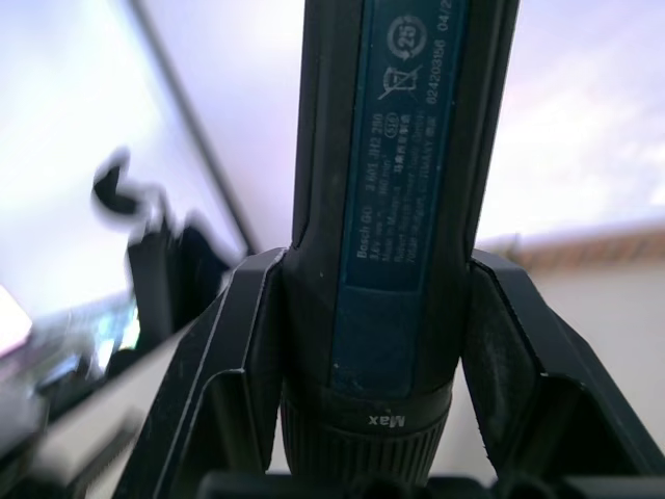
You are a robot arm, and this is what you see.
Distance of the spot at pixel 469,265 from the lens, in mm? 77 millimetres
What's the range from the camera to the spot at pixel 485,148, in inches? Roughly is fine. 3 inches
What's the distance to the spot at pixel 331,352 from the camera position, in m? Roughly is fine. 0.07 metres
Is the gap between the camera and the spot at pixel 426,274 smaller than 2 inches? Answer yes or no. no
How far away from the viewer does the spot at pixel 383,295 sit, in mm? 69 millimetres
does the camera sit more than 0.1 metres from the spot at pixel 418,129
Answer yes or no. no
